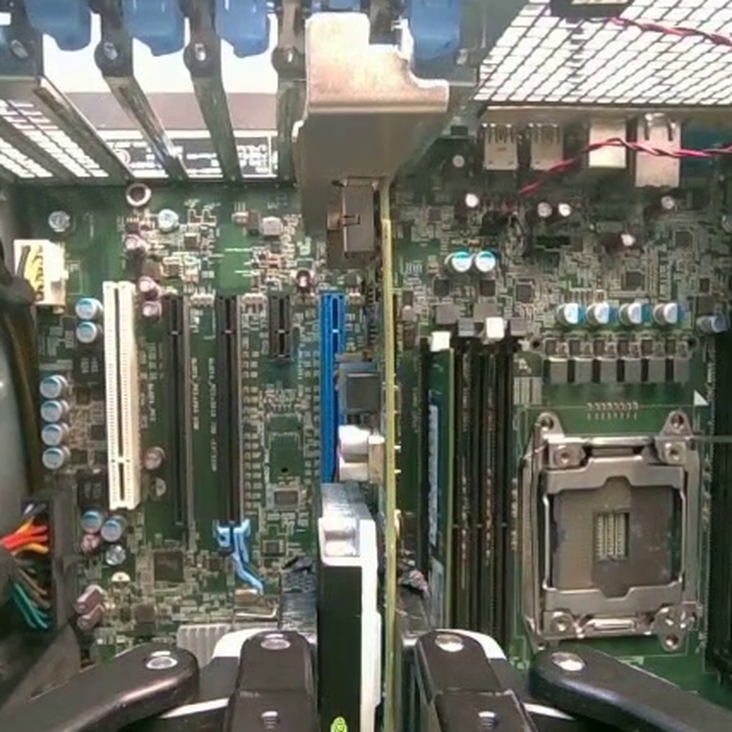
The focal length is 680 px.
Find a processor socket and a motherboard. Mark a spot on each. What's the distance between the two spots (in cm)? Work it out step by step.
Processor socket: at (611, 503), depth ≈ 27.8 cm
Motherboard: at (576, 503), depth ≈ 27.6 cm
Offset in the image plane ≈ 1.5 cm
Depth offset = 27.8 − 27.6 = 0.2 cm
Distance = √(offset in the image plane² + depth offset²) = √(1.5² + 0.2²) = 1.5 cm
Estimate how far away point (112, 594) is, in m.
0.271
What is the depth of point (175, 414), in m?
0.265
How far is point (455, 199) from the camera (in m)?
0.268
